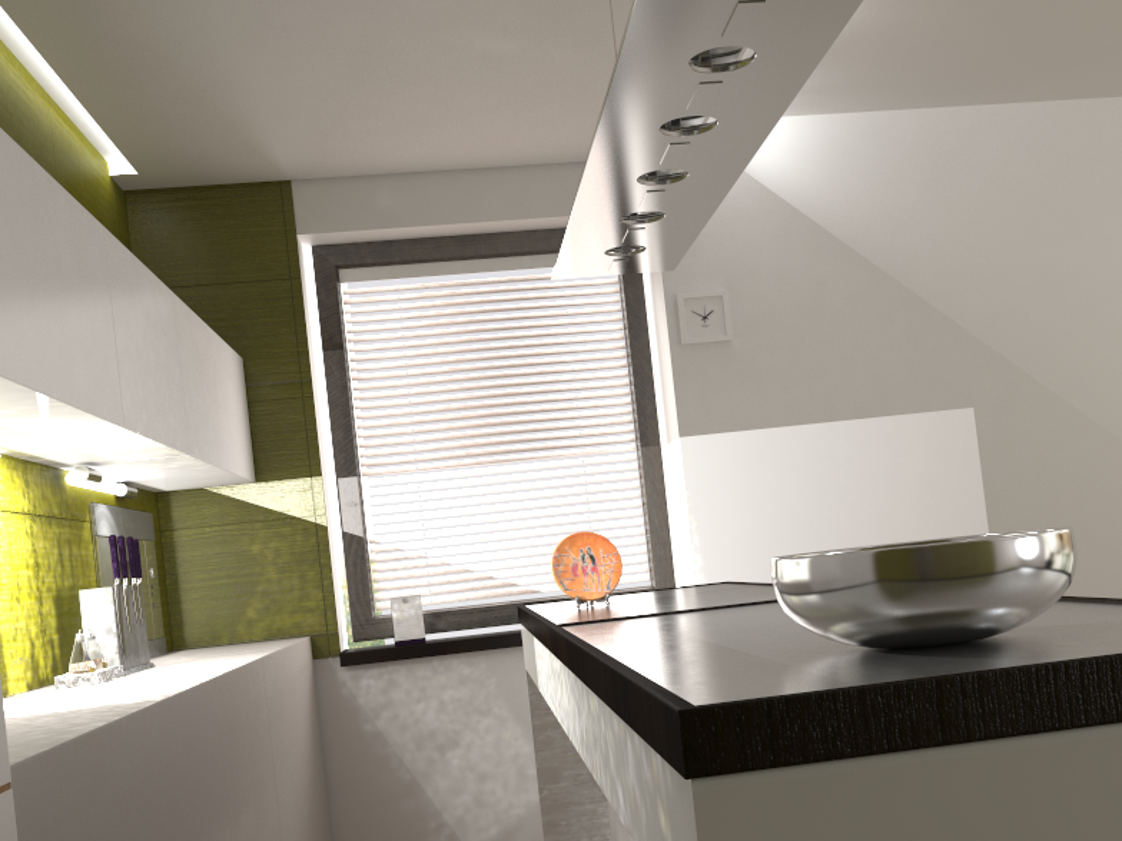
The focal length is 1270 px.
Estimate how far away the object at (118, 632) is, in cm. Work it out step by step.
Endpoints: (114, 581), (114, 667)
Real span ≈ 22.3 cm
Span in the image = 667 − 581 = 86 px
Depth = focal length × real span ÷ span in the image = 1270 × 22.3 ÷ 86 = 329.3 cm
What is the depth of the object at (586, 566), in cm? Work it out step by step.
Endpoints: (587, 531), (587, 602)
Real span ≈ 18.1 cm
Span in the image = 602 − 531 = 71 px
Depth = focal length × real span ÷ span in the image = 1270 × 18.1 ÷ 71 = 323.8 cm
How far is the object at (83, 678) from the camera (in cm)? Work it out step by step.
Endpoints: (53, 682), (120, 674)
Real span ≈ 15.5 cm
Span in the image = √((120 − 53)² + (682 − 674)²) = 67 px
Depth = focal length × real span ÷ span in the image = 1270 × 15.5 ÷ 67 = 293.8 cm
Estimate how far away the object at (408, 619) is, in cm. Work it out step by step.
Endpoints: (406, 596), (410, 642)
Real span ≈ 16.5 cm
Span in the image = √((410 − 406)² + (642 − 596)²) = 46 px
Depth = focal length × real span ÷ span in the image = 1270 × 16.5 ÷ 46 = 455.5 cm
